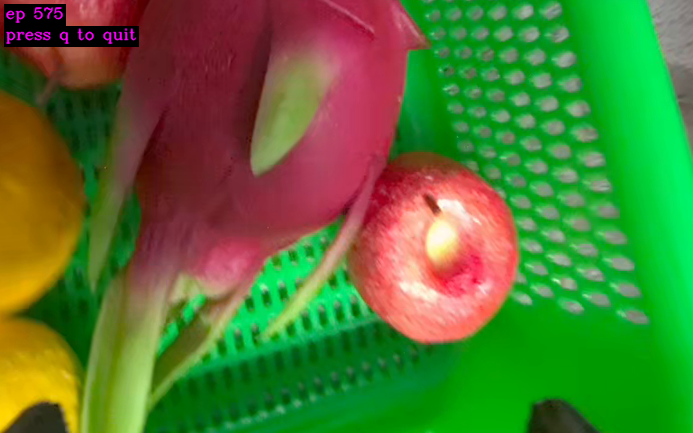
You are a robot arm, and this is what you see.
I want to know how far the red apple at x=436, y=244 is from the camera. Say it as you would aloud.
twenty centimetres
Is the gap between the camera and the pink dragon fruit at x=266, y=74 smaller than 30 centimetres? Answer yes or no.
yes
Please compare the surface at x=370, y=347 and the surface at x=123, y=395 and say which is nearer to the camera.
the surface at x=123, y=395
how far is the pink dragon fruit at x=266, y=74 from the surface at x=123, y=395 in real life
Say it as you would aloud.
ten centimetres
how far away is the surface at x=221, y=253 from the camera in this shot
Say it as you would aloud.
eighteen centimetres
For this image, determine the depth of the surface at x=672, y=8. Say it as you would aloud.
twenty-eight centimetres
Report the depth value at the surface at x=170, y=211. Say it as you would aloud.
seventeen centimetres
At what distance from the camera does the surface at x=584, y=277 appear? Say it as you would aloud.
twenty centimetres
